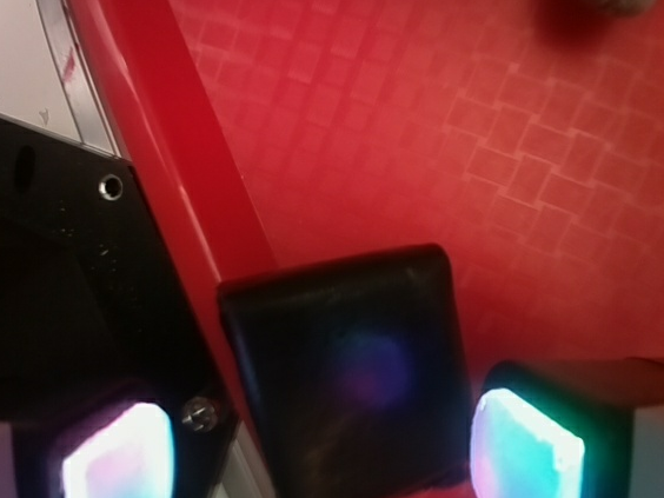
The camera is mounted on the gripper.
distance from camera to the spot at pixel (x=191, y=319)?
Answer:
Somewhere near 0.093 m.
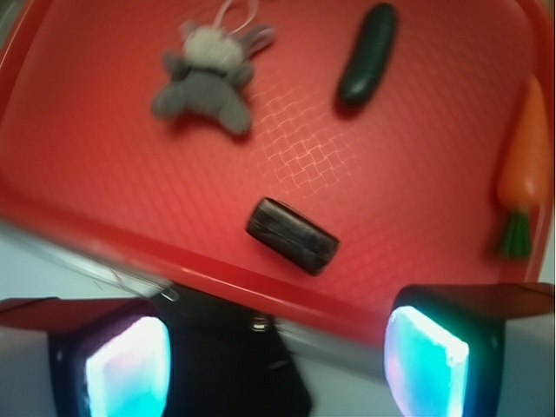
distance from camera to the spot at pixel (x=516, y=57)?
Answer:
Somewhere near 0.189 m.
